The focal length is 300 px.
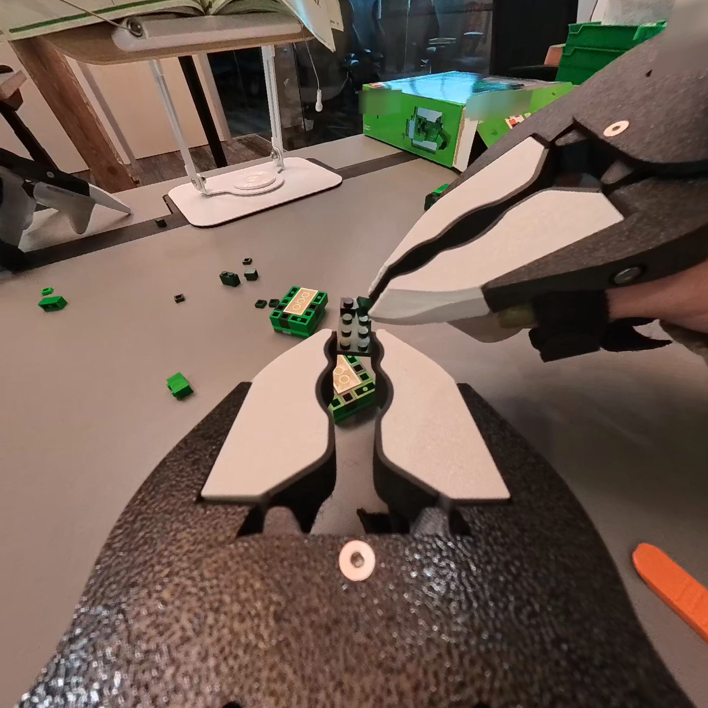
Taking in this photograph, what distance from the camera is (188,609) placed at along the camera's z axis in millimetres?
44

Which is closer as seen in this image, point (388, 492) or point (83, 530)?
point (388, 492)

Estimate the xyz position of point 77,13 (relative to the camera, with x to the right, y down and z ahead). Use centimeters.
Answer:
(-22.4, -27.6, 24.1)

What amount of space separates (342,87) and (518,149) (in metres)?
3.28

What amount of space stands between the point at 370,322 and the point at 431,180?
0.39 m

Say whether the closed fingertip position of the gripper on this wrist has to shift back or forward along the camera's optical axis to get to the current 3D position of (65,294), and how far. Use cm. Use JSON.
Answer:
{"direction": "forward", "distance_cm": 14.6}

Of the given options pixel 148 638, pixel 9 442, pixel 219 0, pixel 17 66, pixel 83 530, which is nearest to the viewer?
pixel 148 638

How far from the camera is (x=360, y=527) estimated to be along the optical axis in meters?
0.15

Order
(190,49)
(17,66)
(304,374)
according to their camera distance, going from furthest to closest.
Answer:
(17,66) → (190,49) → (304,374)

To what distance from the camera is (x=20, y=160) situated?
11.89 inches

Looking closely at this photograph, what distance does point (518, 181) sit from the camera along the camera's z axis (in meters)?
0.11

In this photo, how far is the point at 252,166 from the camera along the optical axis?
0.52 m

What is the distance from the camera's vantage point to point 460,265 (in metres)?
0.11

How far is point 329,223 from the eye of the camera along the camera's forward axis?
1.185 feet

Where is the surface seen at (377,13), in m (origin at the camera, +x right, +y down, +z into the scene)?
(0.212, -3.134, 2.737)

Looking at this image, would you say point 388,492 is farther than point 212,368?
No

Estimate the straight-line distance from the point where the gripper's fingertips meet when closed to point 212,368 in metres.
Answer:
0.13

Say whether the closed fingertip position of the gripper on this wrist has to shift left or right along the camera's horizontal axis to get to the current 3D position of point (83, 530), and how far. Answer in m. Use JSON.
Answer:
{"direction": "left", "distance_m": 0.138}

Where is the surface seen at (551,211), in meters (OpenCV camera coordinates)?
(0.065, -0.047, 0.098)

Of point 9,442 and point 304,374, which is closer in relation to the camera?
point 304,374

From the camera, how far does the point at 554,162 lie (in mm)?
117

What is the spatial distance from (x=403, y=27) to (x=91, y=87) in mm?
2799

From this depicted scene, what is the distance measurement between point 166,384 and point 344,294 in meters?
0.16

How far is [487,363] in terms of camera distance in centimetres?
20.8

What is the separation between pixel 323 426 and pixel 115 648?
50mm

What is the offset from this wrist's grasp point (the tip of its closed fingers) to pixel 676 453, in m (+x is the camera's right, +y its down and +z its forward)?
(0.175, 0.063, 0.017)

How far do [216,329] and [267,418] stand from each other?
19.1cm
